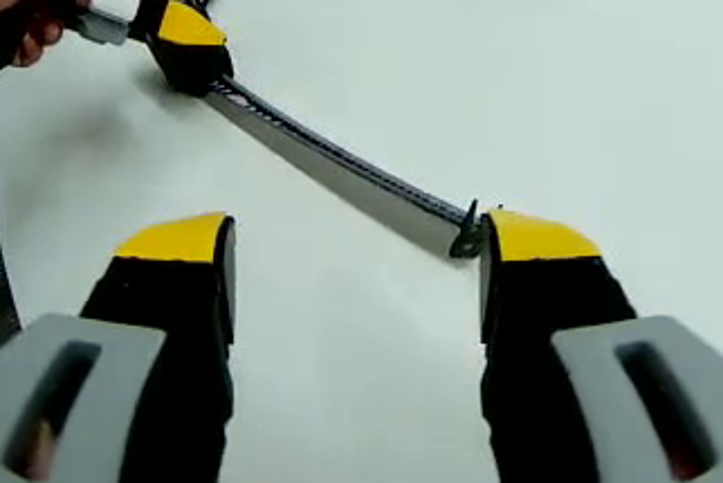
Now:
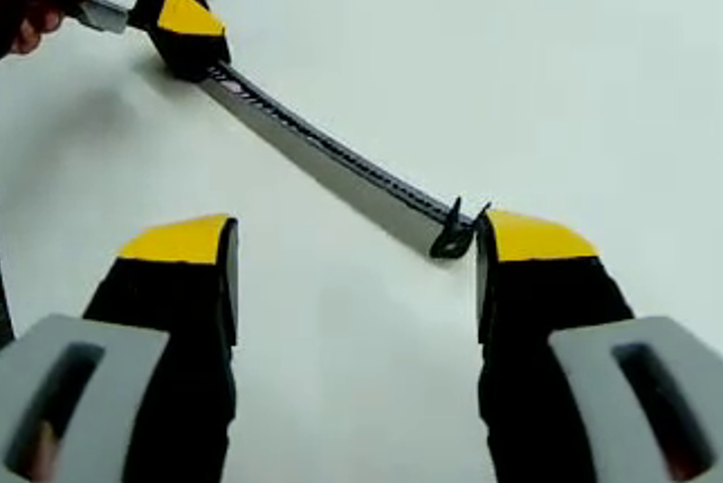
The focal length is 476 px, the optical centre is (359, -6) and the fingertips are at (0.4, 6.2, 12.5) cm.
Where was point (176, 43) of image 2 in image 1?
[177, 55]
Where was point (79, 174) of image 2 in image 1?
[81, 185]
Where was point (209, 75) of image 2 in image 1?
[213, 89]
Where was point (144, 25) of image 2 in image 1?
[144, 37]
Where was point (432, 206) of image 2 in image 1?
[447, 209]
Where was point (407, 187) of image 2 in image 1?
[420, 193]
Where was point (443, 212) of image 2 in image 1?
[458, 215]
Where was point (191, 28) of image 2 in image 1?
[193, 38]
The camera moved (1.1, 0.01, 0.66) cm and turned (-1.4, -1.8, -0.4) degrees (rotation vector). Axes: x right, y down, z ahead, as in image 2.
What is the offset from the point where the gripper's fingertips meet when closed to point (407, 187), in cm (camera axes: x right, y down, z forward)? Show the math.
Same point in image 1: (420, 193)
Lens distortion: small
Without the rotation = (420, 193) rotated by (1.4, 1.8, 0.4) degrees = (433, 181)
Disparity in x = 433 − 407 = 26 px
Pixels from centre = 433 − 359 = 74 px
Depth = (focal length × move right − pixels from centre × move ahead) / disparity = (476 × 1.1 − 74 × 0.66) / 26 = (523.6 − 48.84) / 26 = 474.76 / 26 = 18.3 cm
Right of the camera ≈ 2.0 cm
Down from the camera ≈ 7.9 cm
From the fingertips = (right, down, depth) − fingertips = (2.0, 7.9, 18.3) − (0.4, 6.2, 12.5) = (1.6, 1.7, 5.8) cm
Is that point where the fingertips would close? no
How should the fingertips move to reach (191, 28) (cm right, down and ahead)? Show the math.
Same point in image 1: (193, 38)
Lens distortion: small
Without the rotation = (193, 38) rotated by (1.4, 1.8, 0.4) degrees = (210, 25)
Disparity in x = 210 − 191 = 19 px
Pixels from centre = 210 − 359 = -149 px
Depth = (focal length × move right − pixels from centre × move ahead) / disparity = (476 × 1.1 − (-149) × 0.66) / 19 = (523.6 − (-98.34)) / 19 = 621.94 / 19 = 32.7 cm
Right of the camera ≈ -12.0 cm
Down from the camera ≈ 2.4 cm
From the fingertips = (right, down, depth) − fingertips = (-12.0, 2.4, 32.7) − (0.4, 6.2, 12.5) = (-12.4, -3.8, 20.2) cm
Is that point where the fingertips would close? no
